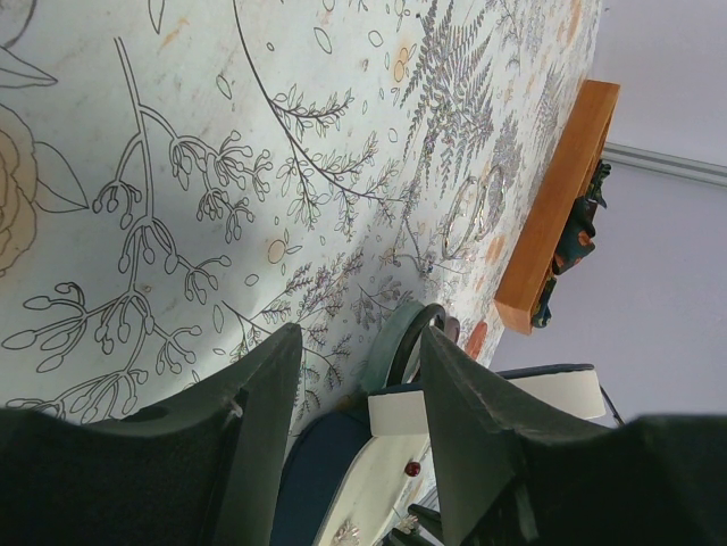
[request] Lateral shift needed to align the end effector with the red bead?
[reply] right by 1.5 inches
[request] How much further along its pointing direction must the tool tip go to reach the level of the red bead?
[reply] 0.6 inches
